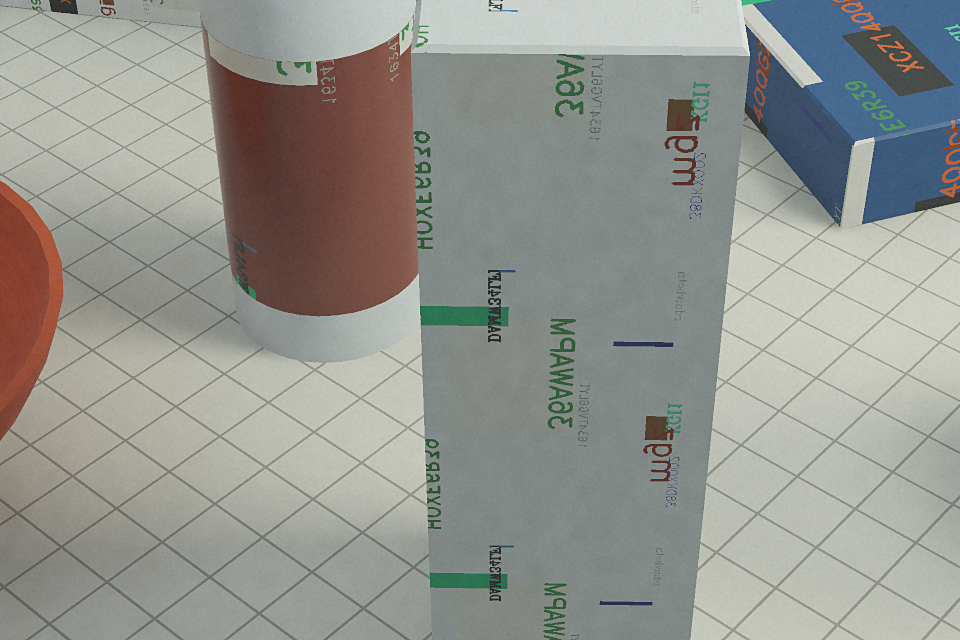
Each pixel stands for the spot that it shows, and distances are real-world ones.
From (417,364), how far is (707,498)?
81mm

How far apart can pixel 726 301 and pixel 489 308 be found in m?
0.224

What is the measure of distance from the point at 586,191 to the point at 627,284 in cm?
1.7

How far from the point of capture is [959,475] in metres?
0.420

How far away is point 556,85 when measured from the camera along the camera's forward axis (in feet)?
0.754

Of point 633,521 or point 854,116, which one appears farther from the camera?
point 854,116

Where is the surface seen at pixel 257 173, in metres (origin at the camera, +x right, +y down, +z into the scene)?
(-0.051, -0.033, 0.419)

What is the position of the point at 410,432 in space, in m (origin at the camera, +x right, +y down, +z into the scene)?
(-0.016, 0.027, 0.432)

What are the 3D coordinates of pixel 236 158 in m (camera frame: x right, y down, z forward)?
(-0.056, -0.037, 0.421)

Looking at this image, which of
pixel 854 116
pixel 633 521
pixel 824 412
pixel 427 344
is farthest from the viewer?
pixel 854 116

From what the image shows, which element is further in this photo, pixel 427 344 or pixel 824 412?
pixel 824 412

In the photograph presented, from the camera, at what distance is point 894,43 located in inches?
20.08

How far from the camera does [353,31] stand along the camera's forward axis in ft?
1.294

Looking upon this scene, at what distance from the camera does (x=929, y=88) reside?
0.492 m

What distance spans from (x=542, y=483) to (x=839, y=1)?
29.4 cm

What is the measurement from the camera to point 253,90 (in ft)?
1.325

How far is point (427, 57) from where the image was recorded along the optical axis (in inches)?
8.96

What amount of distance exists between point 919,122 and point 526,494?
0.243 metres

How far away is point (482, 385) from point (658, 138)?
0.159 ft

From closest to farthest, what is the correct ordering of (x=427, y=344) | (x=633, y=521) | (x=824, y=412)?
(x=427, y=344)
(x=633, y=521)
(x=824, y=412)

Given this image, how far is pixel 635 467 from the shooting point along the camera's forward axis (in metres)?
0.272

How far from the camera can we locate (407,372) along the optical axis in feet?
1.472
